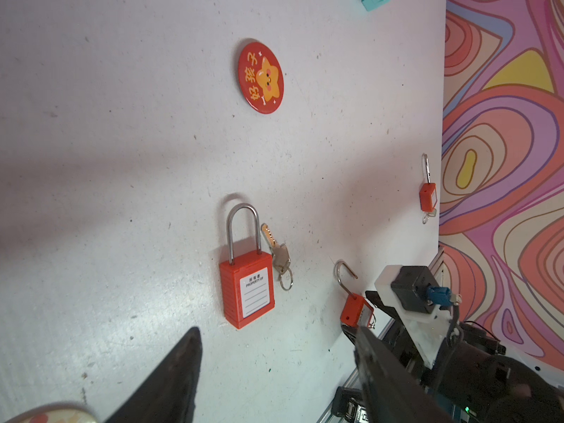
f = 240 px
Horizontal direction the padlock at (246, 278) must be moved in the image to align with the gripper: right.
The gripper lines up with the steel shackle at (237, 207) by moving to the left.
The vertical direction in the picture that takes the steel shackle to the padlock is down.
